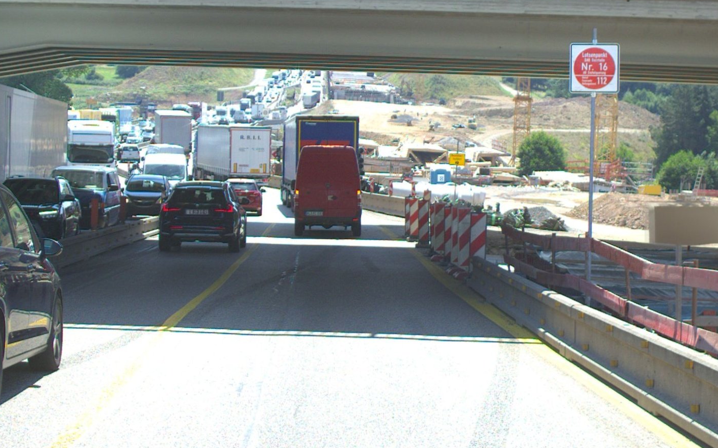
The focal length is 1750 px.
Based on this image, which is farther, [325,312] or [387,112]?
[387,112]

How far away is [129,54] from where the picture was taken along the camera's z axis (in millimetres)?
60144

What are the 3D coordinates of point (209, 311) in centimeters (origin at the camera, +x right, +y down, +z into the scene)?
(-191, 111, 2230)

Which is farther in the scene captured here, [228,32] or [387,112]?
[387,112]

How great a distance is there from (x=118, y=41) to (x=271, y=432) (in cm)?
4616

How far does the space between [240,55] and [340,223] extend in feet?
38.4

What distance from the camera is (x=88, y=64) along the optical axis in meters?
66.5

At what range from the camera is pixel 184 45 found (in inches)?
2196

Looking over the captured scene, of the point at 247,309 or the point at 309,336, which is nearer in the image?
the point at 309,336

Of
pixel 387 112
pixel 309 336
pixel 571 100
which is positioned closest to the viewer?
pixel 309 336

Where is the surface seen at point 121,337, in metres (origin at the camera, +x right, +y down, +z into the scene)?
(-2.45, 1.16, 17.96)

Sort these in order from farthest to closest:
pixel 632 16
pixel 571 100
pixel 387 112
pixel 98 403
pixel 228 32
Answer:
1. pixel 387 112
2. pixel 228 32
3. pixel 632 16
4. pixel 571 100
5. pixel 98 403

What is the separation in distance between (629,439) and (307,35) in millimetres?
44449

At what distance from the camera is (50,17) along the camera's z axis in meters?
56.8

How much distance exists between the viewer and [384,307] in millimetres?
23460

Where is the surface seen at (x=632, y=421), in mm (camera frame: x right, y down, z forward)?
(1910, 1374, 12196)

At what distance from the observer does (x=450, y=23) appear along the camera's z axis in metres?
53.9

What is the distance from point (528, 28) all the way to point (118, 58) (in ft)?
58.1

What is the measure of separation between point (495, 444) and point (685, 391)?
6.24 ft

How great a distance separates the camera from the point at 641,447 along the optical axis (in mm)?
10968

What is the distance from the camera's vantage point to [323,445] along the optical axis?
1081 centimetres

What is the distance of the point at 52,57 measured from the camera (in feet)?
200

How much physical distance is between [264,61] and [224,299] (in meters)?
39.4
